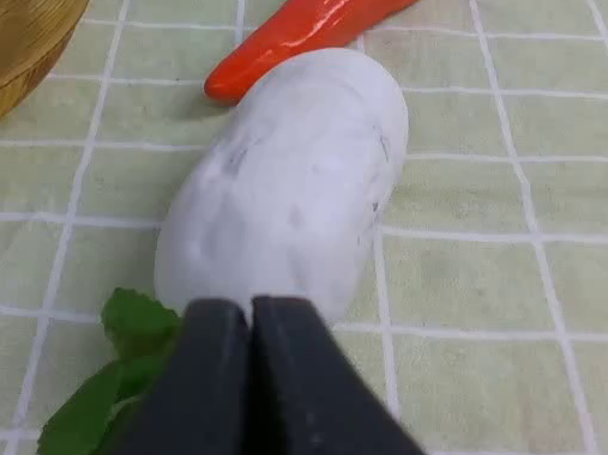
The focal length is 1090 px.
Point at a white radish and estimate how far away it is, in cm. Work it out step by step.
Pixel: (278, 205)
Edges: (203, 157), (377, 222)
Apparent size = sqrt((377 - 203)**2 + (222 - 157)**2) = 186 px
Real size ~ 5.0 cm
Distance from the camera = focal length * real size / apparent size = 1090 * 5.0 / 186 = 29.3 cm
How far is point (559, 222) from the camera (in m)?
0.34
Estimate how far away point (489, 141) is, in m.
0.38
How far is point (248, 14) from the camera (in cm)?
44.7
